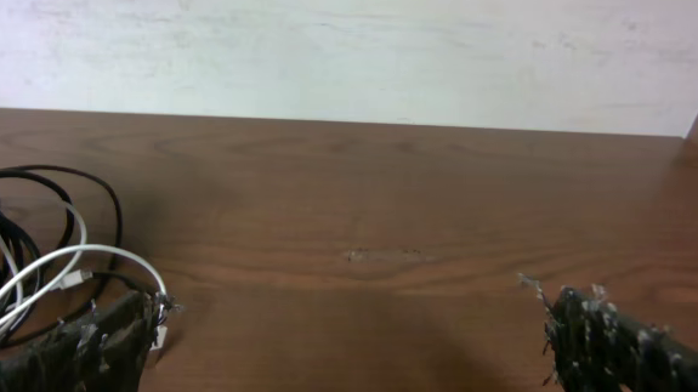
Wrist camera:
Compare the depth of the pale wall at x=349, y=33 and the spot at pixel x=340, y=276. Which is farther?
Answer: pale wall at x=349, y=33
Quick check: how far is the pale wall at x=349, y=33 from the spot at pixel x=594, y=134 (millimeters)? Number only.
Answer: 420
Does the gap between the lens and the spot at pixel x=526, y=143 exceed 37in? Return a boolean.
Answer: false
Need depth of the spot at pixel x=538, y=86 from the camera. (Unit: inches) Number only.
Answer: 23.1
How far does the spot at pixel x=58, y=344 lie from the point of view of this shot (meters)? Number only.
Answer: 0.069
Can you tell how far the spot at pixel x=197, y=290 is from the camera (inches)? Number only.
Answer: 12.5
